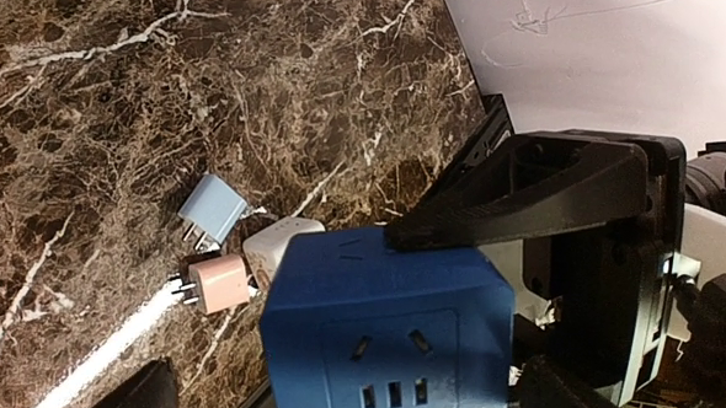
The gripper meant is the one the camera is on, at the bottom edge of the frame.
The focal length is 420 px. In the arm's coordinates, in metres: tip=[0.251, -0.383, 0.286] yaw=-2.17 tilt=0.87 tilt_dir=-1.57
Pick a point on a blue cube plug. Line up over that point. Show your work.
Blue cube plug: at (385, 341)
Spot straight below the gripper: (354, 388)
Offset right in the image ≈ 0.003 m
Offset up in the image ≈ 0.014 m
Image right, in the arm's axes = (cos(yaw), sin(yaw)) = (cos(-2.17), sin(-2.17)) = (-0.564, -0.826)
Image up, in the arm's axes = (-sin(yaw), cos(yaw)) = (0.826, -0.564)
Move = offset right · image right + offset up · image up = 0.003 · (-0.564, -0.826) + 0.014 · (0.826, -0.564) = (0.010, -0.010) m
Goal = tip + move = (0.251, -0.383) + (0.010, -0.010) = (0.261, -0.393) m
Distance to move = √(0.010² + (-0.010)²) = 0.014 m
Already lined up (within 0.02 m)? 0.014 < 0.02, so yes
